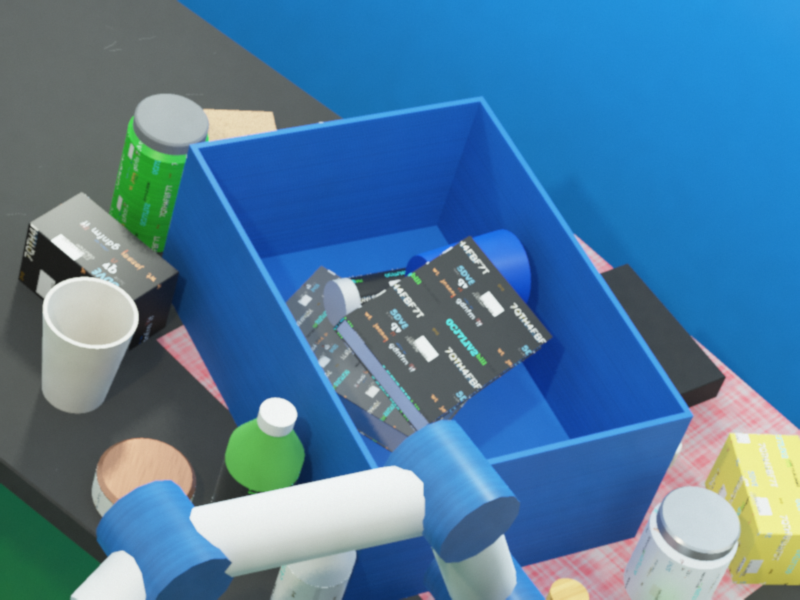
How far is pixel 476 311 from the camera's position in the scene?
2305 millimetres

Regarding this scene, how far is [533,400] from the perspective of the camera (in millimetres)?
2426

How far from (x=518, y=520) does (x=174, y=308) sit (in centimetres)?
39.8

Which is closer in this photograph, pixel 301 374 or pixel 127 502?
pixel 127 502

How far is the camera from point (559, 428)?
7.906 feet

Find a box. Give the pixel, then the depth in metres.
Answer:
[98,255], 2.322 metres

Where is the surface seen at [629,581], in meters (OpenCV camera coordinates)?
(0.200, 0.245, 2.286)

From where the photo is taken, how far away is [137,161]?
7.760ft

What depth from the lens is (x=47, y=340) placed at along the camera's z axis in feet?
7.337

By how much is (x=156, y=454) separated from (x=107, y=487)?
0.191ft

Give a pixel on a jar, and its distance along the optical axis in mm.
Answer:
(155,165), 2357 mm

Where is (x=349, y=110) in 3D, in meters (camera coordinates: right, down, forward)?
(-0.060, -0.224, 3.100)

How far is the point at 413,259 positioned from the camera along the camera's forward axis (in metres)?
2.362

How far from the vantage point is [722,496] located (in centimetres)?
236.6

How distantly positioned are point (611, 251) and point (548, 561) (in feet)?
2.360

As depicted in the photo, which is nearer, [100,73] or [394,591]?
[394,591]

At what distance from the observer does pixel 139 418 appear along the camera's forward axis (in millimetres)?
2305

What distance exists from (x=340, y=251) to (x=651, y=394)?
0.381 metres
